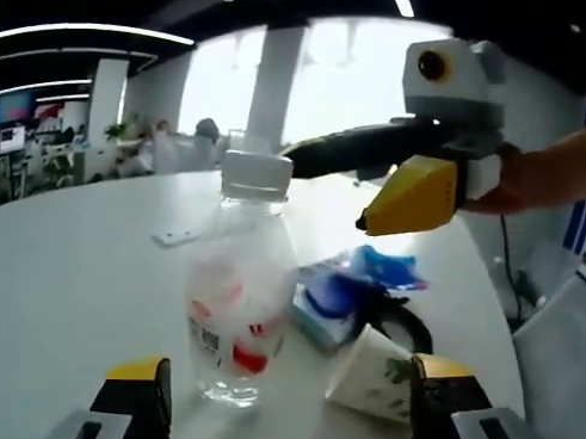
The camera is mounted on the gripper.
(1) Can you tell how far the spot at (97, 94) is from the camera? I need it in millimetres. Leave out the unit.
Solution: 3487
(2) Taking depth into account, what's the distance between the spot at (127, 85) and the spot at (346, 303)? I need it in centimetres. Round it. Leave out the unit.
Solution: 665
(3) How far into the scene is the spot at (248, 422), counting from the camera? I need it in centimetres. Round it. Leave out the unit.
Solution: 14
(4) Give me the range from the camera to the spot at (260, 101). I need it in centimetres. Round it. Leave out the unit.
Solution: 299
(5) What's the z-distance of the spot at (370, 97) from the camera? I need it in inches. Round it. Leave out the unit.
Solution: 94
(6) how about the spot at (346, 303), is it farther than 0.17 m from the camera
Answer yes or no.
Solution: Yes.
